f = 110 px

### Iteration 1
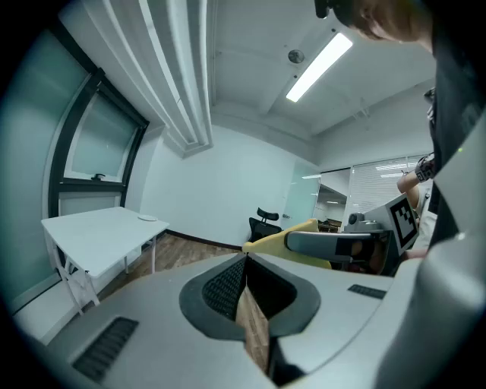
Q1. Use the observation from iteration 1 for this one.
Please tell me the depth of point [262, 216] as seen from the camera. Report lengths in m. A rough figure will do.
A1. 1.7 meters


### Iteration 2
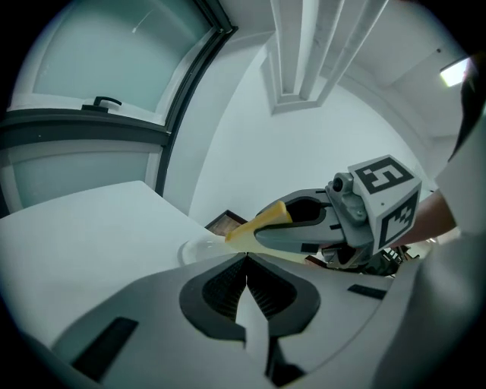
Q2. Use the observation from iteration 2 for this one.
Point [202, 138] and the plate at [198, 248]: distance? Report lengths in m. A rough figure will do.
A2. 0.5 meters

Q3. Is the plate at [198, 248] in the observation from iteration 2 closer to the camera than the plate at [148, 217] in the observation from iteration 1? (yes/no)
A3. yes

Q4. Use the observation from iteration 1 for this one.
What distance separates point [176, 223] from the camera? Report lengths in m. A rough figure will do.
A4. 2.1 meters

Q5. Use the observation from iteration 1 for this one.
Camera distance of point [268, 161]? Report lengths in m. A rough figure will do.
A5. 2.5 meters

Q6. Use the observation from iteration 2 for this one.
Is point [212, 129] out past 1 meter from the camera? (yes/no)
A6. no

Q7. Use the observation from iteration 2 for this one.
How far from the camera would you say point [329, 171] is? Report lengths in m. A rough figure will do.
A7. 1.3 meters

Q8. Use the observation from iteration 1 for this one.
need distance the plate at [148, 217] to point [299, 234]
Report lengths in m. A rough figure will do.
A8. 1.2 meters

